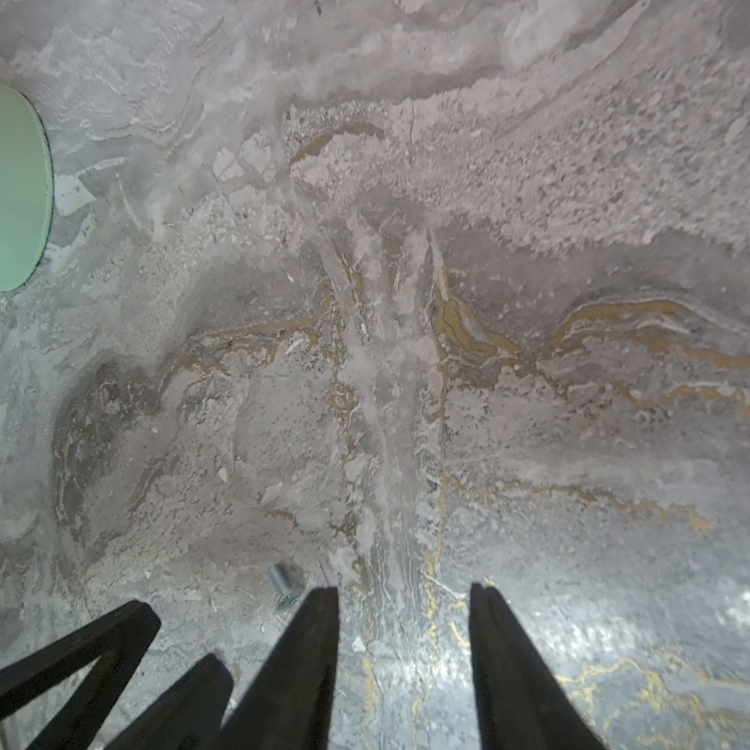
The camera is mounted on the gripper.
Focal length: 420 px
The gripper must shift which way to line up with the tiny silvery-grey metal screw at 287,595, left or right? Left.
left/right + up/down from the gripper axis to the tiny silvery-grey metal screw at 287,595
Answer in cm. Left 5.1 cm, down 6.9 cm.
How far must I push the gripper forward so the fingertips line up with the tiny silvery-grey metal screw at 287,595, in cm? Approximately 5.4 cm.
